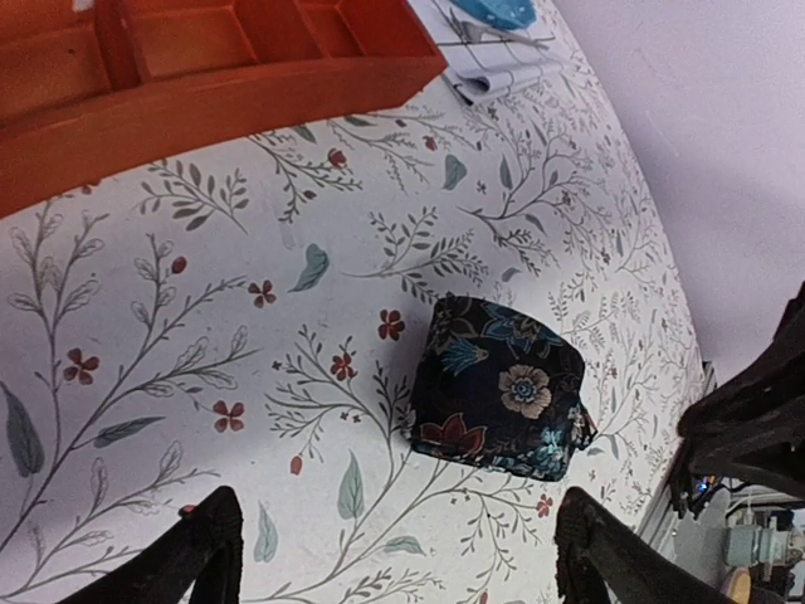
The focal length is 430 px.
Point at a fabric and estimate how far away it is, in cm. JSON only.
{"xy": [496, 402], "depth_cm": 17.2}
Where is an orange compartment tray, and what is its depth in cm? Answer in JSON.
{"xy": [138, 72], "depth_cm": 11.8}
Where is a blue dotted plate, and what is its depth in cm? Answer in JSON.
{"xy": [498, 18], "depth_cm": 35.4}
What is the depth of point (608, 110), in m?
0.54
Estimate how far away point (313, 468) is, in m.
0.17
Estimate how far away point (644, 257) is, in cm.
46.9
